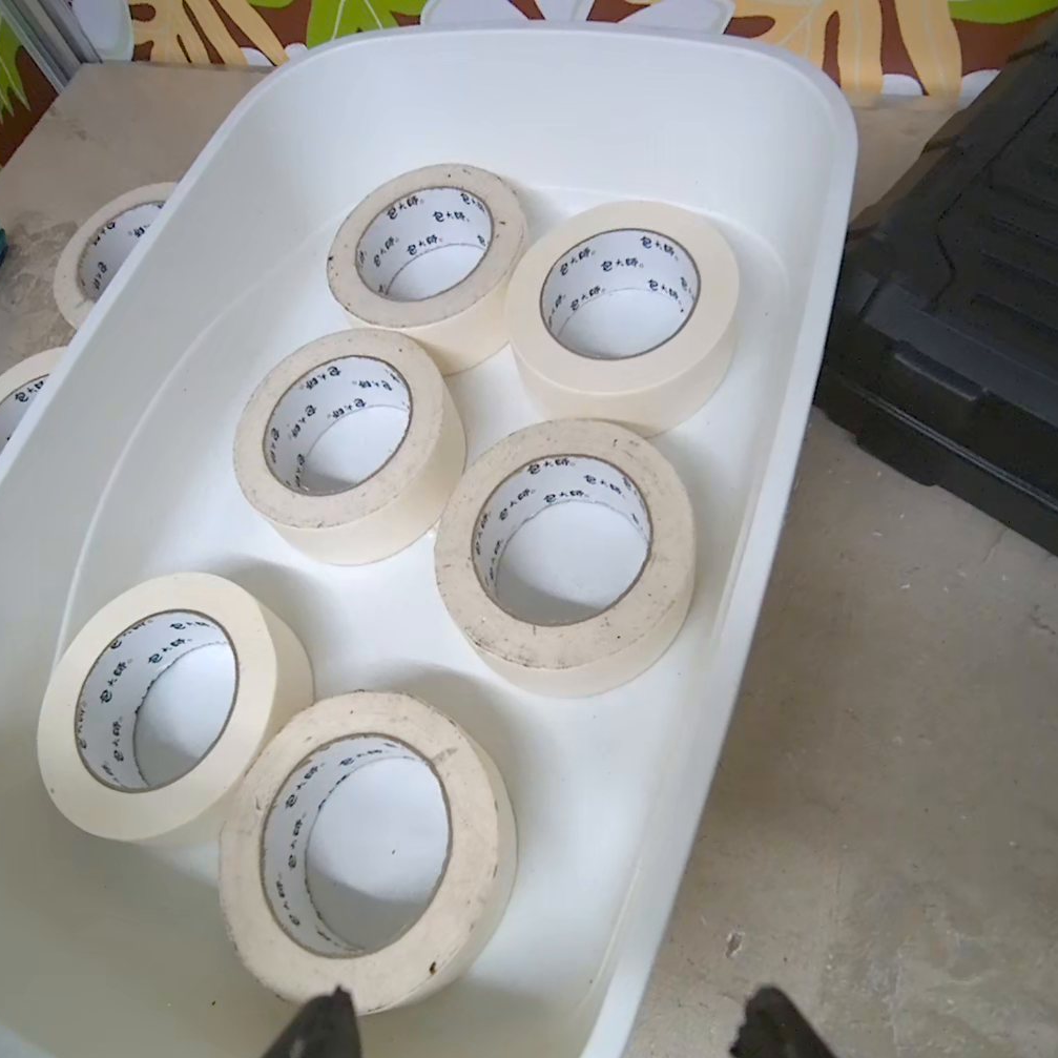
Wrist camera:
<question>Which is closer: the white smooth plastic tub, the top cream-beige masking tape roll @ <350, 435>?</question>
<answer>The white smooth plastic tub</answer>
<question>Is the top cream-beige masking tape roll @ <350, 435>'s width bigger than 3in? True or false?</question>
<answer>True</answer>
